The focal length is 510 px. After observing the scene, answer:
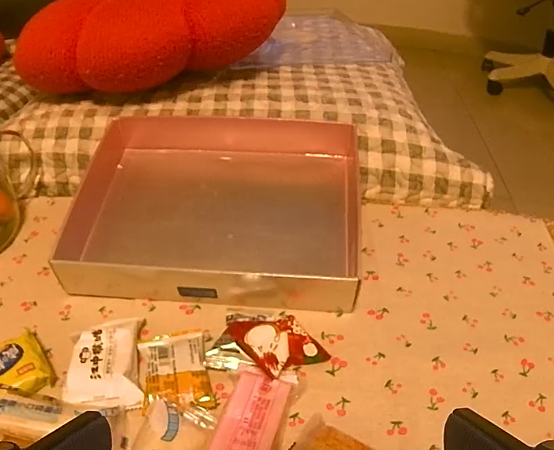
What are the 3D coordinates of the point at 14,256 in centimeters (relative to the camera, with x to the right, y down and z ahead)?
(-26.5, 2.5, 47.2)

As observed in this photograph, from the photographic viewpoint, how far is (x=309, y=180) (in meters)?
0.509

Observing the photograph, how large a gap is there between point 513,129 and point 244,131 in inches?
53.35

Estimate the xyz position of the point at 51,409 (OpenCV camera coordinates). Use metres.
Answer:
(-0.147, 0.116, 0.294)

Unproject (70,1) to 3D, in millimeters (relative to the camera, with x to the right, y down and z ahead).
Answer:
(-263, -297, 582)

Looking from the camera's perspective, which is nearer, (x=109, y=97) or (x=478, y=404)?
(x=478, y=404)

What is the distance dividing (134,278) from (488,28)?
7.425ft

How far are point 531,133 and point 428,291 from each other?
139.8cm

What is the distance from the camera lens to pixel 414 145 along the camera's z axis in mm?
544

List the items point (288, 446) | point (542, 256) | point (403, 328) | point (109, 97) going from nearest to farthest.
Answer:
point (288, 446) < point (403, 328) < point (542, 256) < point (109, 97)

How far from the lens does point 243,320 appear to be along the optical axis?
38.1 cm

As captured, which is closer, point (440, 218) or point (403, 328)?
point (403, 328)

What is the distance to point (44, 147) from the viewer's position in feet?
1.779

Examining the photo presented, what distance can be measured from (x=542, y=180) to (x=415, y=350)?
118.6 centimetres

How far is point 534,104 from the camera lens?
1752 mm

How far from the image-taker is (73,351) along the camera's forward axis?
371mm

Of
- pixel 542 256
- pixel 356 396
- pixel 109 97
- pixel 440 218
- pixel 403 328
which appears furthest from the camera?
pixel 109 97

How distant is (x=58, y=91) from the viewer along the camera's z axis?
1.904ft

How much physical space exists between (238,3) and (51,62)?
228 mm

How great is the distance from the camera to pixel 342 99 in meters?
0.584

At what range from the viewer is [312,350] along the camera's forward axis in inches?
13.99

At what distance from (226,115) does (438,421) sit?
0.388 m

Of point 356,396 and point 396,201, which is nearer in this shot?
point 356,396
